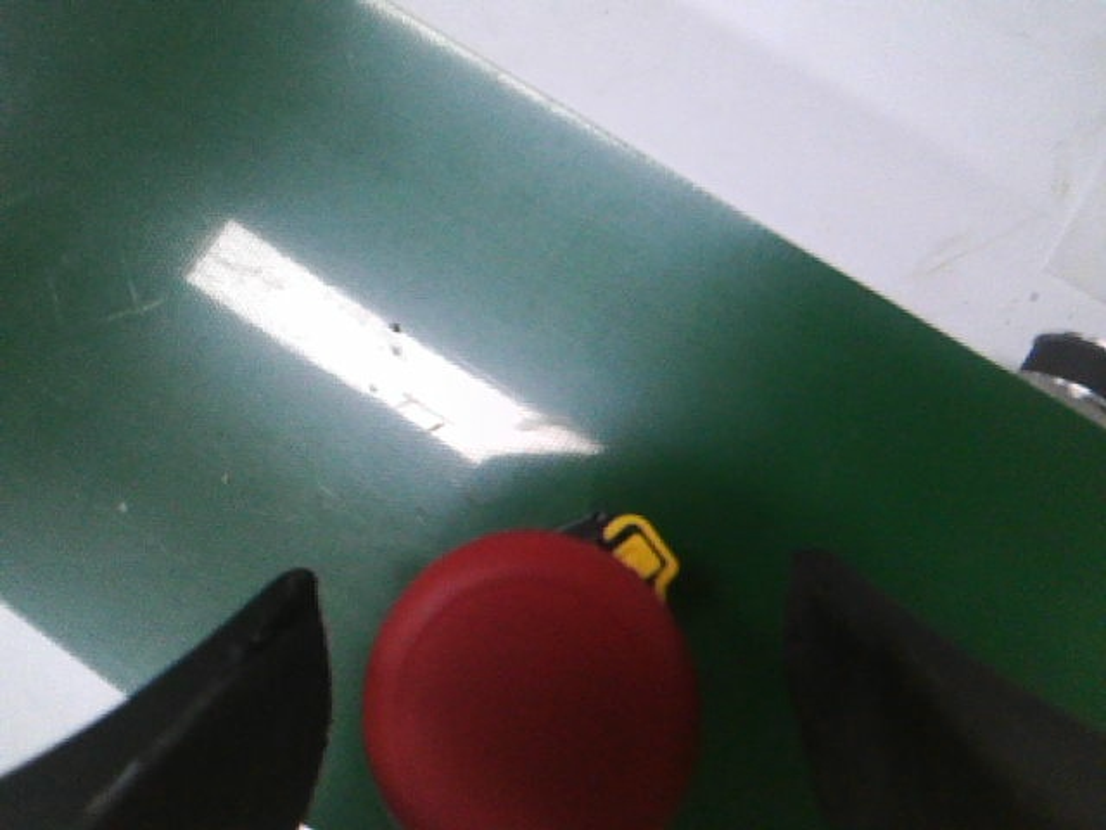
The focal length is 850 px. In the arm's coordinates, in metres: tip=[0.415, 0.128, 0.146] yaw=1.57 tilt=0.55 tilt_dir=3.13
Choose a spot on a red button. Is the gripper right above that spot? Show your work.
Red button: at (531, 701)
Where the gripper would land: (569, 628)
Offset right in the picture ≈ -0.005 m
Offset up in the picture ≈ -0.007 m
Picture right, in the arm's axes = (cos(yaw), sin(yaw)) = (cos(1.57), sin(1.57)) = (0.001, 1.000)
Picture up, in the arm's axes = (-sin(yaw), cos(yaw)) = (-1.000, 0.001)
Move = offset right * picture right + offset up * picture up = -0.005 * (0.001, 1.000) + (-0.007) * (-1.000, 0.001) = (0.007, -0.005) m
Goal = tip + move = (0.415, 0.128) + (0.007, -0.005) = (0.422, 0.123) m
Distance to move = sqrt(0.007^2 + (-0.005)^2) = 0.009 m
Lined up (within 0.02 m)? 0.009 < 0.02, so yes
